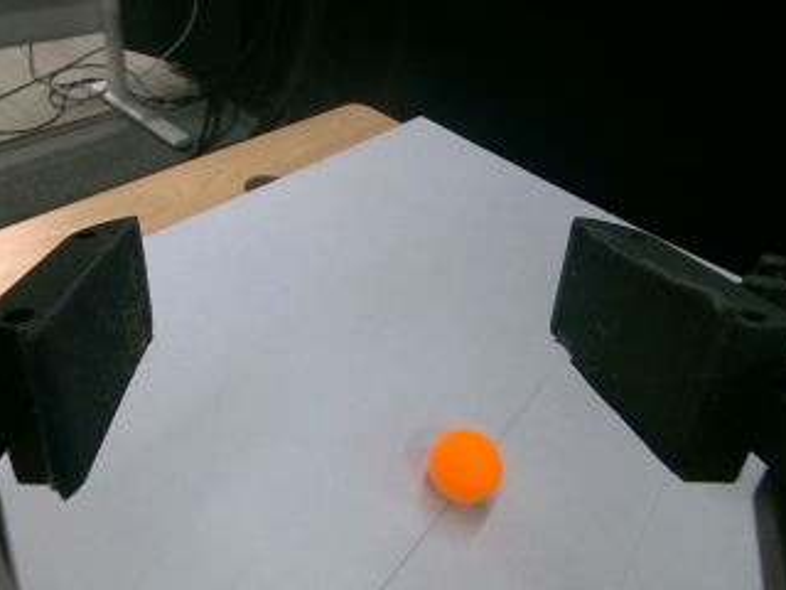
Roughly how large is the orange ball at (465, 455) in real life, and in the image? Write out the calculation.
Real size ≈ 3.9 cm
Endpoints: (465, 428), (465, 502)
Size in the image = 502 - 428 = 74 px
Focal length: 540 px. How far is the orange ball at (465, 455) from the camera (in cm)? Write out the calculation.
Distance = focal length · real size / size in the image = 540 · 3.9 / 74 = 28.5 cm
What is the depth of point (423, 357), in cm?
38.2
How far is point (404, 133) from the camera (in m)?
0.64
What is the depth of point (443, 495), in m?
0.31
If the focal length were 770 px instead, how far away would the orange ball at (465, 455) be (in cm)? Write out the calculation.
Distance = focal length · real size / size in the image = 770 · 3.9 / 74 = 40.6 cm
